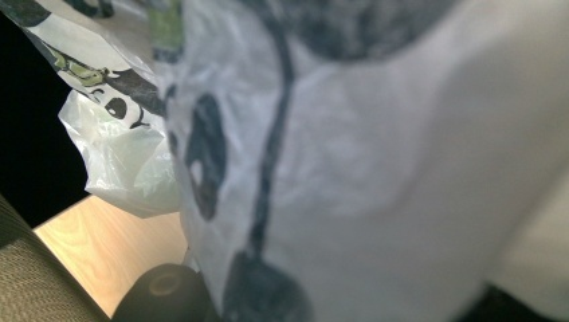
[request] Could you figure out which of the spot at (97, 297) and the spot at (98, 236) is farther away?
[reply] spot at (98, 236)
[request] Please give distance of the spot at (113, 235) from the spot at (114, 252). Report lengths in centimetres. Leave out the unit.
[reply] 3.9
[request] Looking at this photo, what's the depth of the spot at (113, 235) in centimetres? Leave out the unit.
[reply] 44.1
[request] Of the two, the spot at (99, 215) and the spot at (114, 252), which one is farther back?
[reply] spot at (99, 215)
